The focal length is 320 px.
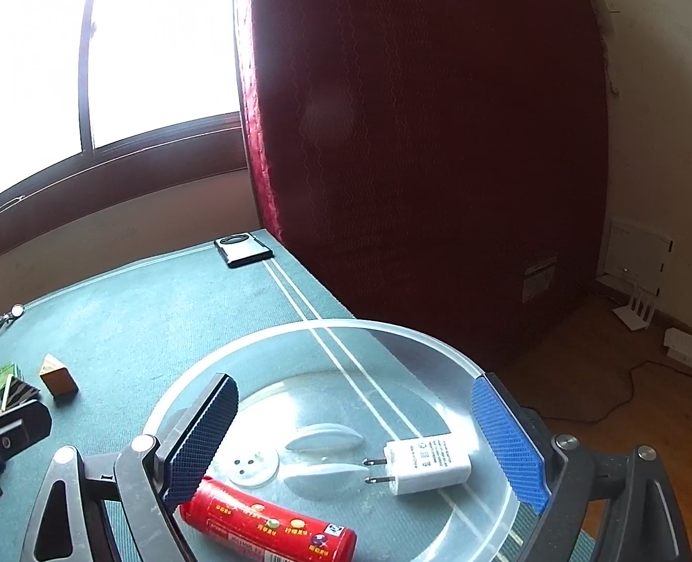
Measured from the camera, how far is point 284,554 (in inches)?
3.99

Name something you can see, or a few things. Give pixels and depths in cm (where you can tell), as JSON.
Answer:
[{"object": "red curtain", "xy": [406, 131], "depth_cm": 61.7}, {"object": "red tube", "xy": [272, 538], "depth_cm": 10.7}, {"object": "white plug adapter", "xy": [429, 463], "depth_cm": 14.8}, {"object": "dark phone", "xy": [244, 250], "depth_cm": 52.2}, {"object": "clear plastic bowl", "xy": [334, 332]}, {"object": "wristwatch", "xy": [7, 319]}]

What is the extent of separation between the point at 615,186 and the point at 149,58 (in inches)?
83.81

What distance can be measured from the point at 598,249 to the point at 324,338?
5.848 ft

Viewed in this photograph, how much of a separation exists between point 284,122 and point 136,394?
1.589 ft

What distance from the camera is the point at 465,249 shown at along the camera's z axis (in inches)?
31.37

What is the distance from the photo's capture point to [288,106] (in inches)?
19.84

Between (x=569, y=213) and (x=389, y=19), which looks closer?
(x=389, y=19)

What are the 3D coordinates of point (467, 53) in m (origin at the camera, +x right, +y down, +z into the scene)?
(0.306, -0.588, 0.620)

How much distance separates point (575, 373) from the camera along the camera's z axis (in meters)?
1.006

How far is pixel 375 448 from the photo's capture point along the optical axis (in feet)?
0.606

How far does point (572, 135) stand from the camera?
3.095 ft

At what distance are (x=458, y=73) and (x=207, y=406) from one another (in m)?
0.835

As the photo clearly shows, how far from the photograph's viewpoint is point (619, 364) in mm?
978

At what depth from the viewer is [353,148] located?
0.580 m

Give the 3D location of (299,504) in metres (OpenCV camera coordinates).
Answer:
(-0.028, 0.129, 0.149)

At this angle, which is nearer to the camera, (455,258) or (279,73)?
(279,73)
